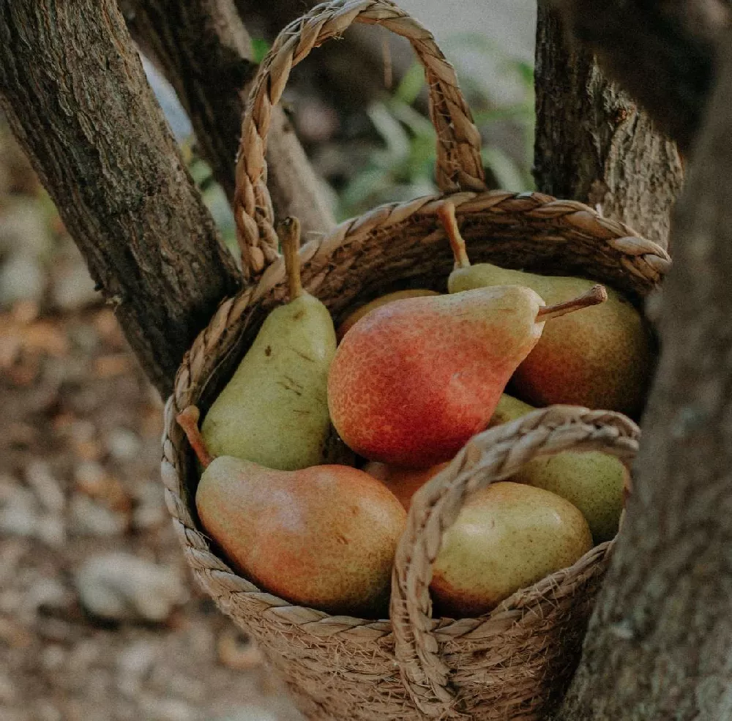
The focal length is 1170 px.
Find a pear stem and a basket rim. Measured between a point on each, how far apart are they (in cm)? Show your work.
Pear stem: pixel (291, 254), depth ≈ 53.1 cm
Basket rim: pixel (386, 223), depth ≈ 54.9 cm
Offset in the image plane ≈ 4.6 cm
Depth offset = 54.9 − 53.1 = 1.8 cm
Straight-line distance = √(offset in the image plane² + depth offset²) = √(4.6² + 1.8²) = 4.9 cm
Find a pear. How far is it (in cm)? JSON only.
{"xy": [433, 369], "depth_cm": 47.4}
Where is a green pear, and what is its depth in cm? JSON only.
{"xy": [280, 383], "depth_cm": 52.6}
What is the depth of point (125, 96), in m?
0.494
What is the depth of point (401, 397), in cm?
47.5
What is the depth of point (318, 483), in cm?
47.0
